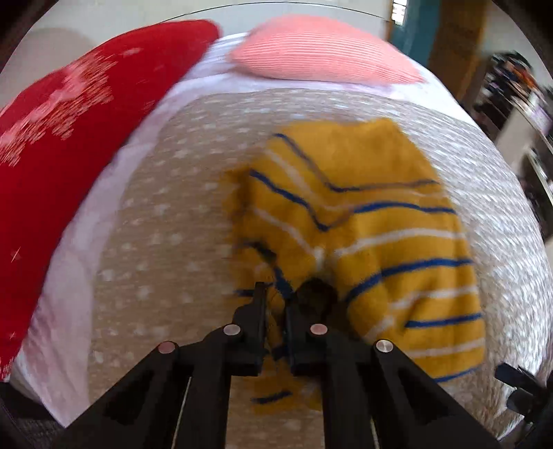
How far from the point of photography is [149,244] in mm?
190

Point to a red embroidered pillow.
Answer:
(68, 138)

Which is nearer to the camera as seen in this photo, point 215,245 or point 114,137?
point 215,245

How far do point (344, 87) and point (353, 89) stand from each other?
0.064ft

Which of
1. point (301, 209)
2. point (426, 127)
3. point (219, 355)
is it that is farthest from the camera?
point (426, 127)

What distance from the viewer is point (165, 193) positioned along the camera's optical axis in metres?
0.220

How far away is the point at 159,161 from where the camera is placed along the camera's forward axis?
24.9 cm

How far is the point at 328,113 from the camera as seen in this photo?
297mm

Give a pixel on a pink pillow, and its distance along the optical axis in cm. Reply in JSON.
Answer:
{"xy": [321, 52], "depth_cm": 26.0}

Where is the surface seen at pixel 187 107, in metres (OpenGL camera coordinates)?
(-0.157, 0.229, -0.315)

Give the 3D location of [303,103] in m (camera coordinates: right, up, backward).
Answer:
(0.049, 0.218, -0.309)

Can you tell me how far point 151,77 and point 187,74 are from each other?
18.6 centimetres

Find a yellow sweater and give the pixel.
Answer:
[345,225]

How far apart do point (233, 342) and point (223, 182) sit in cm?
18.4

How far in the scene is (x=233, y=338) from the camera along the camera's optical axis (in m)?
0.073

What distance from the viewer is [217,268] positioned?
0.182 meters

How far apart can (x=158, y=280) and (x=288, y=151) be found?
0.170 m

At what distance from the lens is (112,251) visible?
186mm

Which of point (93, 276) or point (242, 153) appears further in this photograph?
point (242, 153)

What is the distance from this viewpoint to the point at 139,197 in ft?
0.724

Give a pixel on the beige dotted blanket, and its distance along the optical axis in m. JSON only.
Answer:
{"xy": [166, 225], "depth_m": 0.200}
